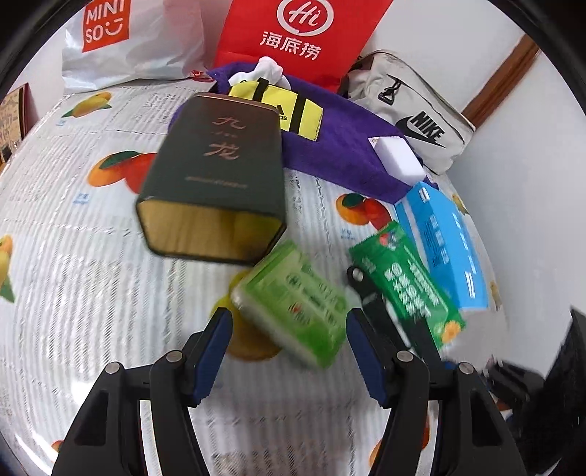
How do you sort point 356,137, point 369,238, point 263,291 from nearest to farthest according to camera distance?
point 263,291 → point 369,238 → point 356,137

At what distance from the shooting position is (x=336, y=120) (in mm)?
321

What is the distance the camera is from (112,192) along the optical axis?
0.448 ft

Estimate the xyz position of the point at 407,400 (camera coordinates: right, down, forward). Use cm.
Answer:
(3.7, 4.5, 5.2)

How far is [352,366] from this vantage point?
0.149 m

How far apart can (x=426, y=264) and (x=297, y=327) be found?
0.547ft

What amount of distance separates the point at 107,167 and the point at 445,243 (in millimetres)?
331

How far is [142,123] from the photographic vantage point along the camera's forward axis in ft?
0.583

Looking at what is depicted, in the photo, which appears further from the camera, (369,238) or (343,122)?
(343,122)

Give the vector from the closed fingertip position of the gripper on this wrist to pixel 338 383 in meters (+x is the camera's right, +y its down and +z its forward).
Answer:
(0.035, 0.058, 0.009)

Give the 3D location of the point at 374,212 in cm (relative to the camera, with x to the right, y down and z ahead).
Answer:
(9.8, -4.8, 24.4)

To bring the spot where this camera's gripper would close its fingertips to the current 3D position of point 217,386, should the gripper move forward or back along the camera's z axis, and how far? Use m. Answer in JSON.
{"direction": "back", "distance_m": 0.019}

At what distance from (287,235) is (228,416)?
141mm

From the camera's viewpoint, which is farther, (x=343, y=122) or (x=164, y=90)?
(x=343, y=122)

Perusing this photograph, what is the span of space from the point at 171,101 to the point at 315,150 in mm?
200

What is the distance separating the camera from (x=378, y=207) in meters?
0.253

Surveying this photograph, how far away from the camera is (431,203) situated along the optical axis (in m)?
0.209

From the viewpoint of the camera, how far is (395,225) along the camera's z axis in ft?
0.622

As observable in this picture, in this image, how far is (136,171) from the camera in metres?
0.153

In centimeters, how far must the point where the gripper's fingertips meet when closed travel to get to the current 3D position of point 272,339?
2.2

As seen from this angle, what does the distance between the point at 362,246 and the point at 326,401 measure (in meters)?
0.133

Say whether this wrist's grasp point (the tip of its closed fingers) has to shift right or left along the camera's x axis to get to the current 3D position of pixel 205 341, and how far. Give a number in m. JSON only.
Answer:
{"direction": "left", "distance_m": 0.035}

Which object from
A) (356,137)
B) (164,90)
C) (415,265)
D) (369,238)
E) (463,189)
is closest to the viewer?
(415,265)

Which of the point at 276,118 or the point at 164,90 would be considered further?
the point at 164,90

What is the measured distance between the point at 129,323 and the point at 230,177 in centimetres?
10.6

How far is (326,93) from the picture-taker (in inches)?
12.16

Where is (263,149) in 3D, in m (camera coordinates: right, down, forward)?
(-0.016, -0.064, 0.126)
